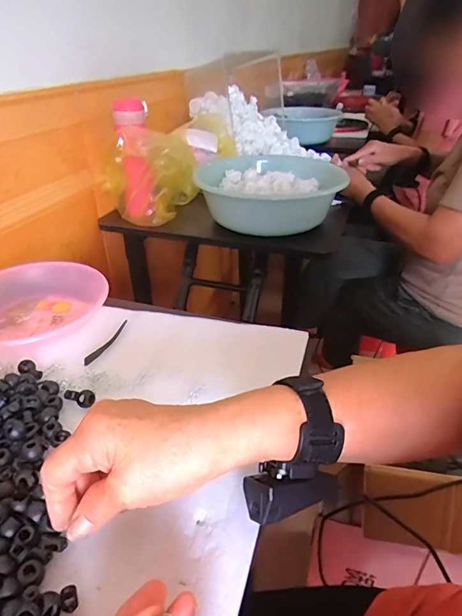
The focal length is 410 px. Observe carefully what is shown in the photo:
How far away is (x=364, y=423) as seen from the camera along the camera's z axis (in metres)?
0.301

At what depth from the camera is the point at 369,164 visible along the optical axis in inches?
41.04

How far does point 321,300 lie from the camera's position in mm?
1137

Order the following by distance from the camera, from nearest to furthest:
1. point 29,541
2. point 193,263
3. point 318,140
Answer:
1. point 29,541
2. point 193,263
3. point 318,140

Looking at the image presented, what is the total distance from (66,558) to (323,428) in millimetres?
203

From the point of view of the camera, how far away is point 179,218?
90.7 cm

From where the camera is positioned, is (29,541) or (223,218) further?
(223,218)

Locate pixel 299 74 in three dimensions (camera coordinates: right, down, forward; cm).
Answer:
(36.4, -124.2, 220.0)

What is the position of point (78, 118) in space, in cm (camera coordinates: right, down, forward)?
(-27.9, -34.9, 76.1)

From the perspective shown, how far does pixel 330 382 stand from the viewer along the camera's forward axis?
1.013 ft

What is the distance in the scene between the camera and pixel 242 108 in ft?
3.743

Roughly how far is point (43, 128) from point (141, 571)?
0.681 m

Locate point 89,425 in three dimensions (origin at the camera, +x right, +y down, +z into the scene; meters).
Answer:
(-0.085, 0.071, 0.249)

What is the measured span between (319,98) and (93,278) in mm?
1600

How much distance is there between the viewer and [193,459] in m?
0.252

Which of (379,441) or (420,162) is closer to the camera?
(379,441)

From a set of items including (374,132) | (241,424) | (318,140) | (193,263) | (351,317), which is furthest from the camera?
(374,132)

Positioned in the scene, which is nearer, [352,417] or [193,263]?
[352,417]

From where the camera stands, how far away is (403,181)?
1.146 metres

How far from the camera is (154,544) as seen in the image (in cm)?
29.9

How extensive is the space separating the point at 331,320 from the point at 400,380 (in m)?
0.936

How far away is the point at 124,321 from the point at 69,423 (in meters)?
0.167

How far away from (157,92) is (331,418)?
3.389 feet
